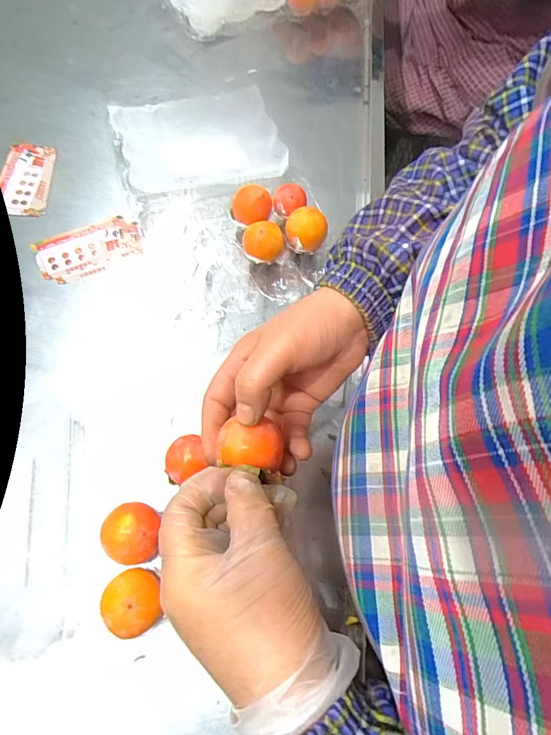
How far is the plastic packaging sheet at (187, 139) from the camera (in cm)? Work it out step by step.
Opposite edges: (119, 155), (279, 132)
Actual size ≈ 18.7 cm
Size in pixels = sqrt((279 - 119)^2 + (155 - 132)^2) = 162 px
Focal length ≈ 430 px
Distance from the camera = focal length * actual size / size in pixels = 430 * 18.7 / 162 = 49.6 cm
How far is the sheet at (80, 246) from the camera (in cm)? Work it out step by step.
Opposite edges: (37, 267), (140, 231)
Actual size ≈ 11.4 cm
Size in pixels = sqrt((140 - 37)^2 + (267 - 231)^2) = 109 px
Distance from the camera = focal length * actual size / size in pixels = 430 * 11.4 / 109 = 45.0 cm
